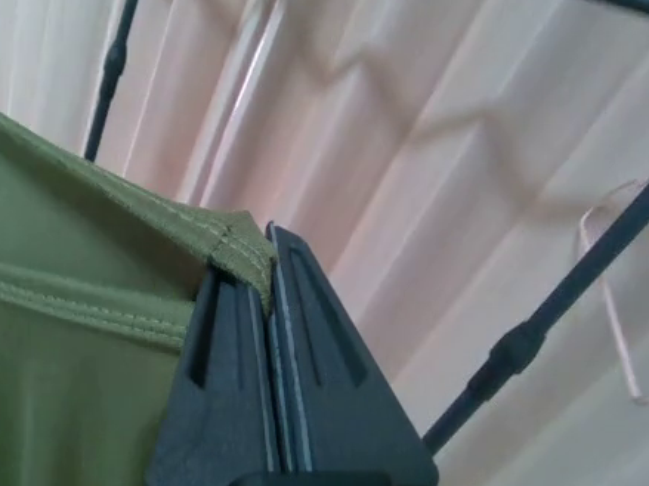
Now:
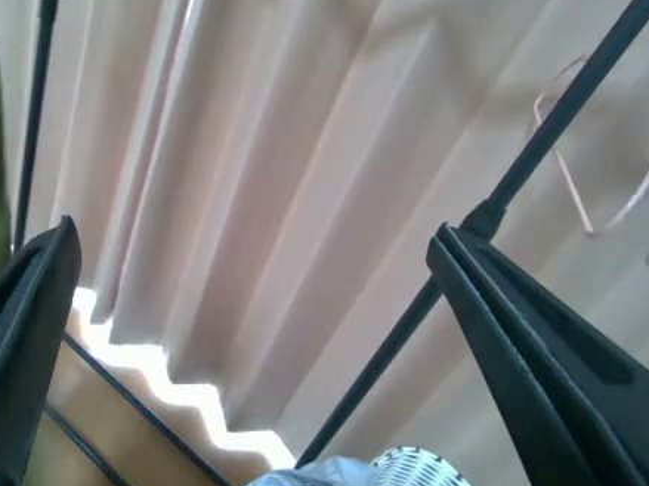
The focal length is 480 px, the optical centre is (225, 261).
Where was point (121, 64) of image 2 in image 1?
[170, 136]
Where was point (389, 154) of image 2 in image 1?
[428, 248]
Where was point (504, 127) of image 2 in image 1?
[550, 235]
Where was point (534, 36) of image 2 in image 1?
[584, 149]
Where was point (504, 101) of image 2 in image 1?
[551, 209]
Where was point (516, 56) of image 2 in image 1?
[565, 167]
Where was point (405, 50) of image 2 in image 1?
[450, 150]
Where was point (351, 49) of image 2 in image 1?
[394, 144]
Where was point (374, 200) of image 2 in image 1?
[410, 292]
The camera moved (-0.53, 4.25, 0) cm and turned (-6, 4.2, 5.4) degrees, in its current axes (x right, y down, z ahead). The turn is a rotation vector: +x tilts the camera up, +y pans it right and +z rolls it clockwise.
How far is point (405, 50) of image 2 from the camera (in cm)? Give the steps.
Match in image 1: (450, 150)
Lens distortion: small
Without the rotation = (450, 150) rotated by (6, -4.2, -5.4) degrees = (401, 81)
Disparity in y = 81 - 50 = 31 px
Pixels from centre = 81 - 261 = -180 px
Depth = (focal length * move down - pixels from centre * move ahead) / disparity = (480 * 4.25 - (-180) * 0) / 31 = (2040 - 0) / 31 = 2040 / 31 = 65.8 cm
